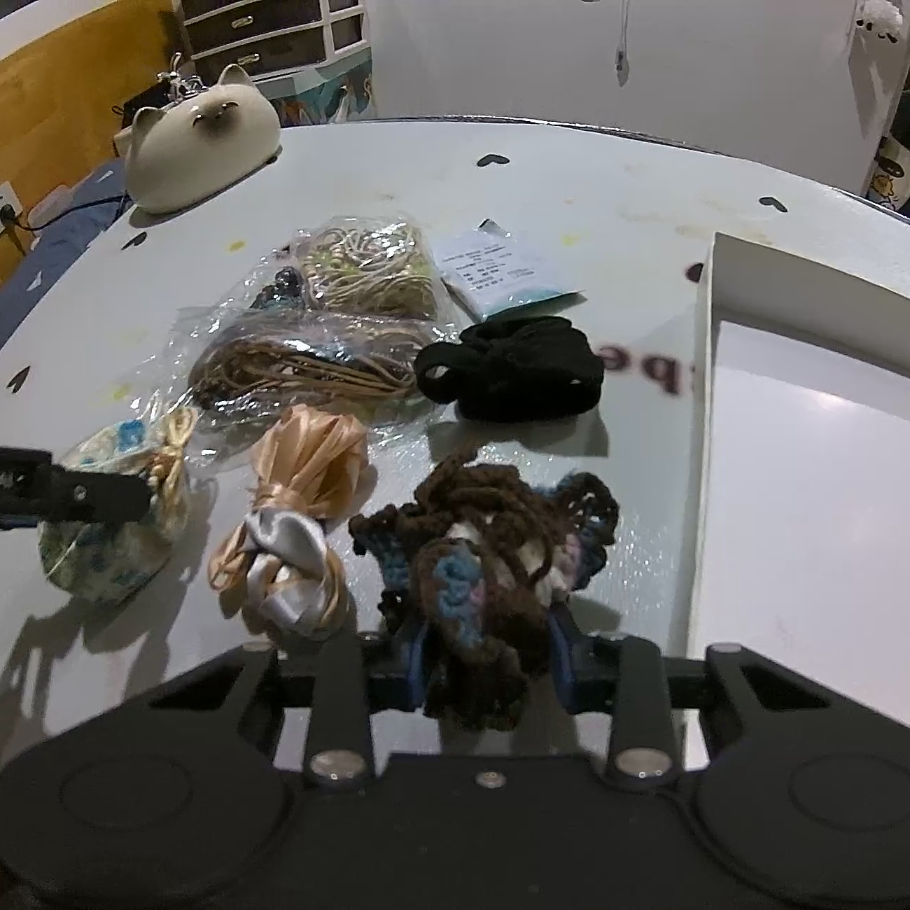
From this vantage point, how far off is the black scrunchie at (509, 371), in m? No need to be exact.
about 0.22 m
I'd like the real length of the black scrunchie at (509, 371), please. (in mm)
about 81 mm
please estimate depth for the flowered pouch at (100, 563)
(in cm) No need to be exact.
about 17 cm
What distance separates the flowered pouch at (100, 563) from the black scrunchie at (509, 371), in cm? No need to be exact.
about 19 cm
